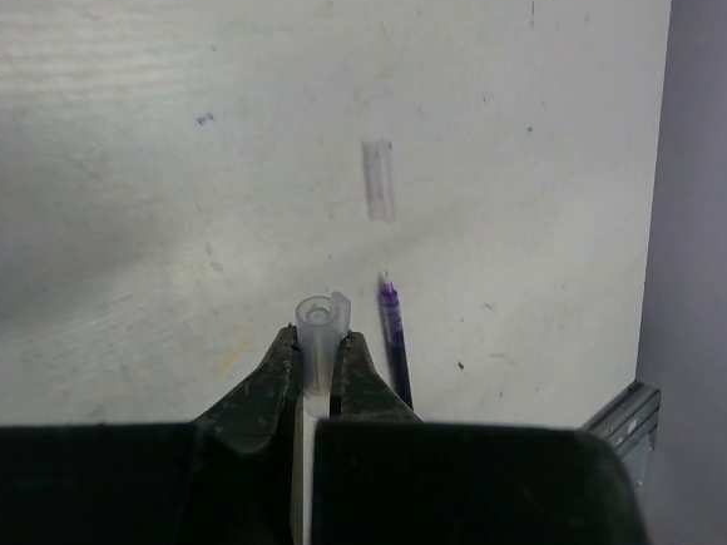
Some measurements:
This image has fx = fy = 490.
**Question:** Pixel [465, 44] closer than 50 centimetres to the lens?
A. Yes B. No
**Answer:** A

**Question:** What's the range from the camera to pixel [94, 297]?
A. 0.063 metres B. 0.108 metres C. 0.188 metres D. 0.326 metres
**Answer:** C

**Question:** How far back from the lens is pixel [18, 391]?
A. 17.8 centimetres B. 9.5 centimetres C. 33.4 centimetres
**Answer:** A

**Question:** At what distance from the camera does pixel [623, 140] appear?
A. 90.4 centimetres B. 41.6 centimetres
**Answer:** B

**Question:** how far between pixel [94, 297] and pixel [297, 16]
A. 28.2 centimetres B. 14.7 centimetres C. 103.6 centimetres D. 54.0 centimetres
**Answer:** B

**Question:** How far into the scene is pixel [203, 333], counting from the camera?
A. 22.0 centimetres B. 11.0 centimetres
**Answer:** A

